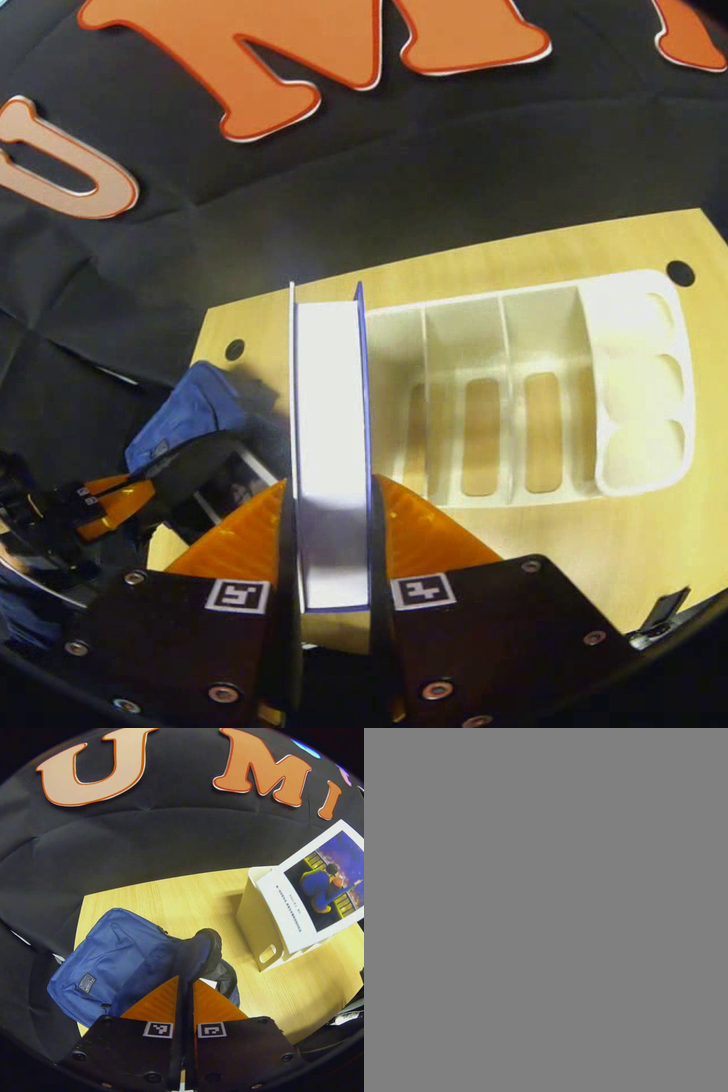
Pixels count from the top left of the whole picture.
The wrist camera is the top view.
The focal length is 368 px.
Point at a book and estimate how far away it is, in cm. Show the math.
Location: (331, 421)
Edge pixels: (292, 451), (369, 448)
Size in pixels = √((369 - 292)² + (451 - 448)²) = 77 px
Real size ≈ 3.2 cm
Depth = focal length · real size / size in pixels = 368 · 3.2 / 77 = 15.3 cm
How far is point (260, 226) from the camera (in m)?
0.559
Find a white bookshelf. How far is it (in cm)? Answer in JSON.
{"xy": [535, 387], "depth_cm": 41.3}
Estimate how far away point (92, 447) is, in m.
0.939
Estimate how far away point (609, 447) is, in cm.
22.6
